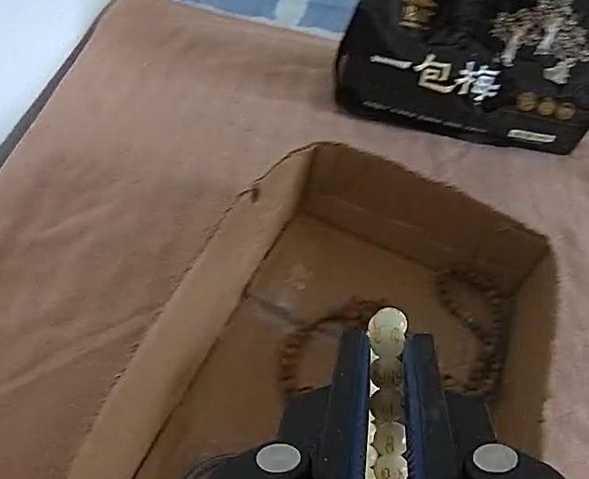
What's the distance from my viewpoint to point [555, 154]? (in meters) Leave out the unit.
0.47
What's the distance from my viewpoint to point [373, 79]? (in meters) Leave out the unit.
0.43
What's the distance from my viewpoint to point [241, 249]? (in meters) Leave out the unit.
0.30
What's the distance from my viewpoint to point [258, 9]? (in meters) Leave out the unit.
0.59
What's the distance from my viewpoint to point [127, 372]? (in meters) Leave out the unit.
0.22
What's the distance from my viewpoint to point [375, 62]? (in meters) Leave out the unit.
0.42
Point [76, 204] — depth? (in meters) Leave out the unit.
0.35
